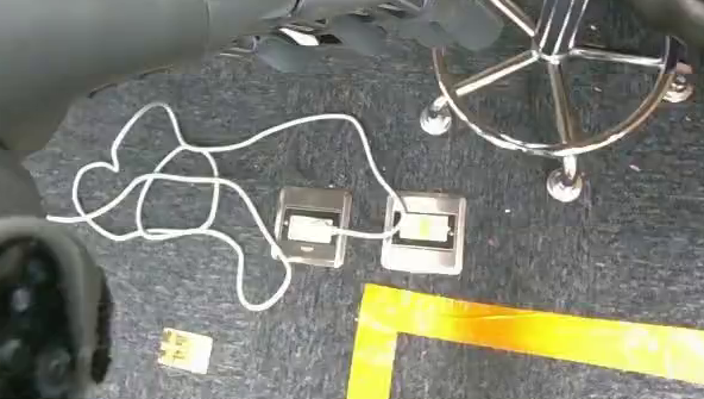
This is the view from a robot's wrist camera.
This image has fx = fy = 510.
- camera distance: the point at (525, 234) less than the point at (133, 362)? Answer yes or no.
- yes
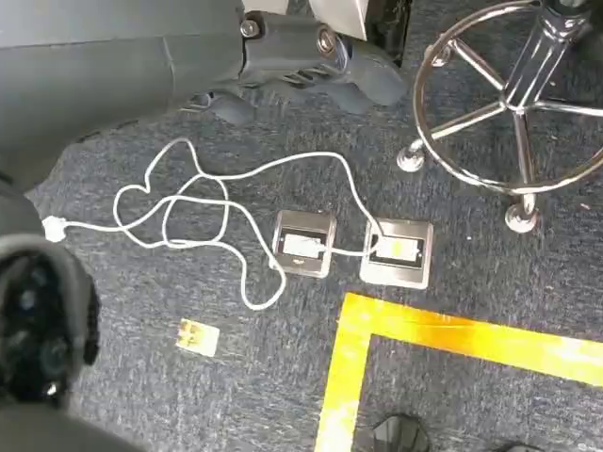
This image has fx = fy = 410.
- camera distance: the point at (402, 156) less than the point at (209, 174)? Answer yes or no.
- yes
